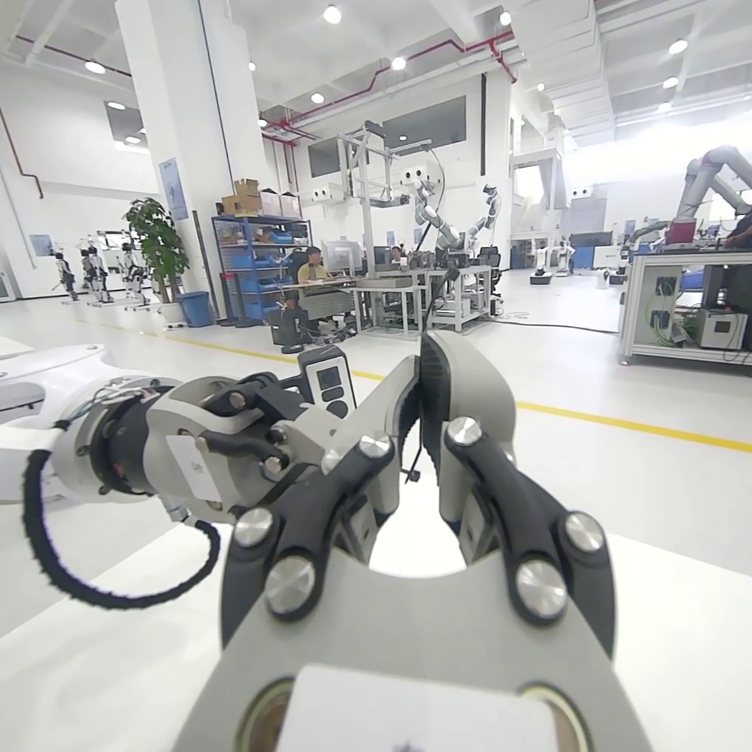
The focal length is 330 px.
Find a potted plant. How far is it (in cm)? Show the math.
Pixel: (155, 230)
Edges: (148, 265), (184, 251)
Size in the image = sqrt((184 - 148)^2 + (265 - 251)^2) = 39 px
Actual size: about 46.0 cm
Depth = focal length * actual size / size in the image = 330 * 46.0 / 39 = 389.2 cm
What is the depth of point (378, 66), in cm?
569.9
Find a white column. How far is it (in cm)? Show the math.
Pixel: (188, 56)
Edges: (151, 152), (258, 127)
Size in the image = sqrt((258 - 151)^2 + (152 - 127)^2) = 110 px
Actual size: about 126.1 cm
Depth = focal length * actual size / size in the image = 330 * 126.1 / 110 = 378.3 cm
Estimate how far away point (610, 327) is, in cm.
392.4
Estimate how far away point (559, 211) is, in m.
6.316
